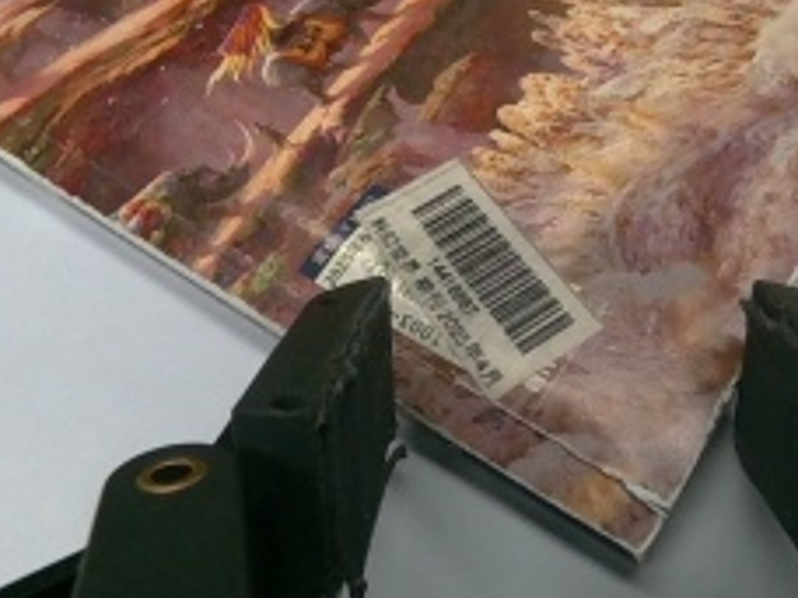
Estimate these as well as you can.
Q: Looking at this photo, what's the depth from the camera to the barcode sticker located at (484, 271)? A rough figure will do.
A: 11 centimetres
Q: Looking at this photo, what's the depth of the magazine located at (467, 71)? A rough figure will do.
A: 13 centimetres
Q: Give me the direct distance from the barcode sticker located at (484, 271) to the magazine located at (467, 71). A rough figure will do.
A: 4 centimetres
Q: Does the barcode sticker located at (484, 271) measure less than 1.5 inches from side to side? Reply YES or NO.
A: YES
